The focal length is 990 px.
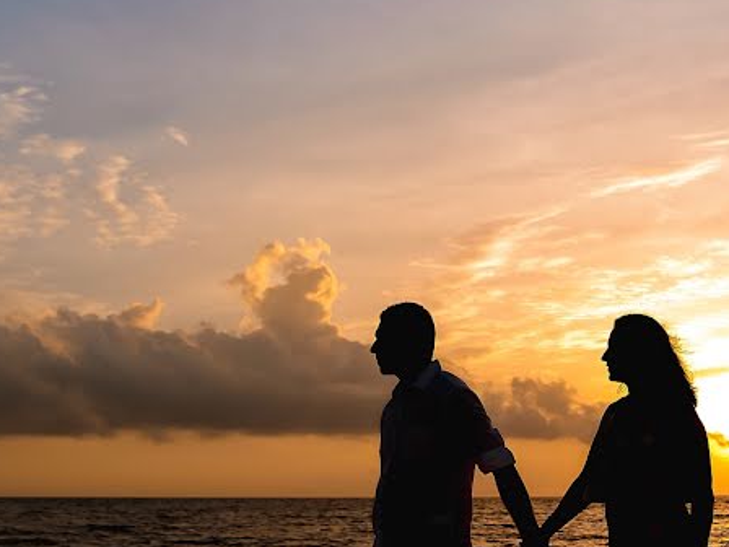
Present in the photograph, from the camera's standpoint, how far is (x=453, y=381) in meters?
4.67

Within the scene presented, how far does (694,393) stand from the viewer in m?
4.70

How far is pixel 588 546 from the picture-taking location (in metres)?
43.8

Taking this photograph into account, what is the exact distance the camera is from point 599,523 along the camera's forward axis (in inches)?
3058

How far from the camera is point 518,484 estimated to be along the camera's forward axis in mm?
4720

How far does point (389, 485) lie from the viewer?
4.63 m

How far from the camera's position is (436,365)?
4748 mm

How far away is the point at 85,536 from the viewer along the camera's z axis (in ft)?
185

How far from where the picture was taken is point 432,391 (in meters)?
4.63
